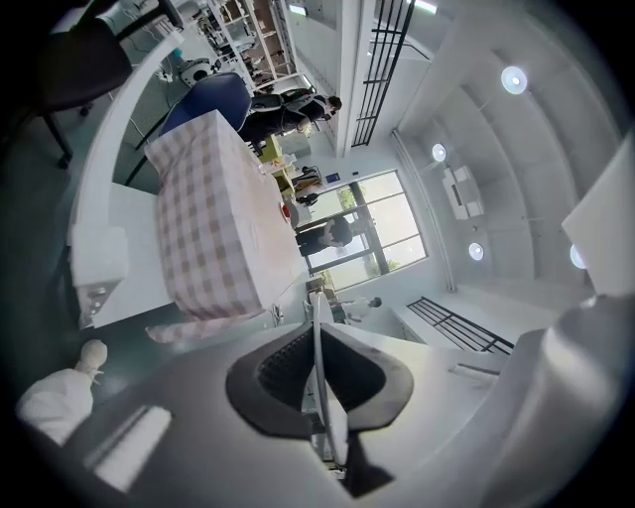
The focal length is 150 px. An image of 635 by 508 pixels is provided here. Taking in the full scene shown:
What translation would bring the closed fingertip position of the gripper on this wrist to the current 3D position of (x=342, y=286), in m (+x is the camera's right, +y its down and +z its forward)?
(0.838, 1.120, 4.793)

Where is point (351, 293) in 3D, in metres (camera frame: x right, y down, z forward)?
(1.116, 1.371, 4.728)

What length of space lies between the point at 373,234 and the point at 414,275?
1984mm

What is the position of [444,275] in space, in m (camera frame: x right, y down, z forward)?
(4.495, 0.859, 4.382)

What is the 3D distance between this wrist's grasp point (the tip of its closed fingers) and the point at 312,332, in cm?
1.7

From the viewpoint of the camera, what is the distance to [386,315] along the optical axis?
4617mm

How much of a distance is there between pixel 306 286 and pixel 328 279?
1073 millimetres

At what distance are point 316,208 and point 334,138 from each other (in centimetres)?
232.4

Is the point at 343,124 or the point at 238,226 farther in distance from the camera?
the point at 343,124

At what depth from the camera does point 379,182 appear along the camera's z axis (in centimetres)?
471.2

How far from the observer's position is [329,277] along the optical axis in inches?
192.79

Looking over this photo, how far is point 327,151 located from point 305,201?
2.070 metres

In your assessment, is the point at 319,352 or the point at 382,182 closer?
the point at 319,352

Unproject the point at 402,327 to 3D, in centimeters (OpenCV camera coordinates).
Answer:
(291.8, 264.5, 443.9)

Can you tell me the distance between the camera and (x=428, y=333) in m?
3.015

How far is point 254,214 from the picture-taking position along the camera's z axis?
47.4 cm

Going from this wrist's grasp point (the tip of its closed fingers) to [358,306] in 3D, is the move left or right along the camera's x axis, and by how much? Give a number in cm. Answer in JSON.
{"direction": "right", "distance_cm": 87.0}

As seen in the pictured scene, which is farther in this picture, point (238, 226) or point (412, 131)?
point (412, 131)

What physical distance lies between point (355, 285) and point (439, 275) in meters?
3.063

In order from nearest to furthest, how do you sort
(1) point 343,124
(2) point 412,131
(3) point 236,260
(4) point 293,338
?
(4) point 293,338 → (3) point 236,260 → (1) point 343,124 → (2) point 412,131

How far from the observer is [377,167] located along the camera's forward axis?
4.566 metres

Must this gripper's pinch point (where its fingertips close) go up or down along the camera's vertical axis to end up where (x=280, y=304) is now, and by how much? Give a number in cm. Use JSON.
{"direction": "down", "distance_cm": 71.5}

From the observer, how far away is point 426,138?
3.725m

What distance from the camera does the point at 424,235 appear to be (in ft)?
14.550

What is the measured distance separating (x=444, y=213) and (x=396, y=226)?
172.8cm

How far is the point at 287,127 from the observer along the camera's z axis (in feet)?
5.159

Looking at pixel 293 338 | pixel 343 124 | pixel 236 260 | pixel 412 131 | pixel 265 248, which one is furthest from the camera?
pixel 412 131
